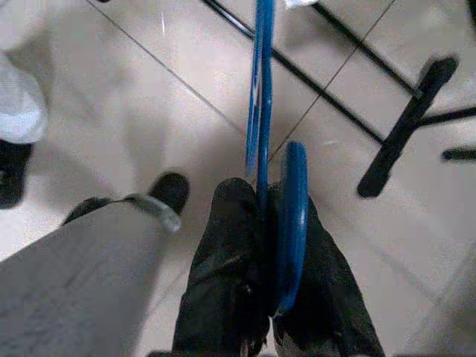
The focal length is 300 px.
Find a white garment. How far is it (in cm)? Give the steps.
Pixel: (24, 117)
Edge pixels: (23, 71), (23, 143)
Apparent span = 143 - 71 = 72 px
Actual span ≈ 12.8 cm
Distance from the camera = focal length × actual span / apparent span = 300 × 12.8 / 72 = 53.3 cm
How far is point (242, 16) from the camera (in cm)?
61.5
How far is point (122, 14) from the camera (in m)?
0.588
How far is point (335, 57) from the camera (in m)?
0.643
